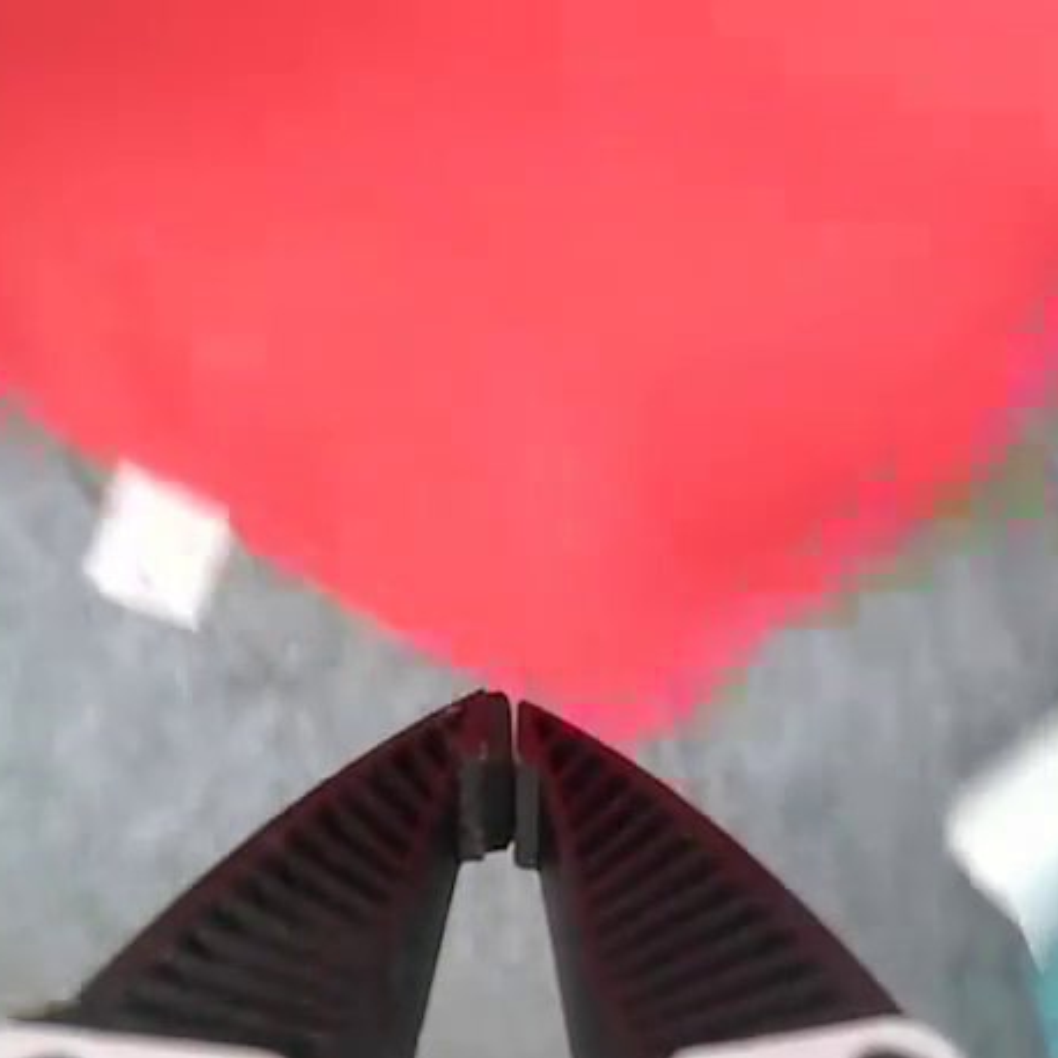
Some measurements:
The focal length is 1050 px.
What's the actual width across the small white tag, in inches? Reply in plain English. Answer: I'd put it at 0.8 inches.
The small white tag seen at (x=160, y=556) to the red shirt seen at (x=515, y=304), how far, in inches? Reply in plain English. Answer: 3.0 inches or so.
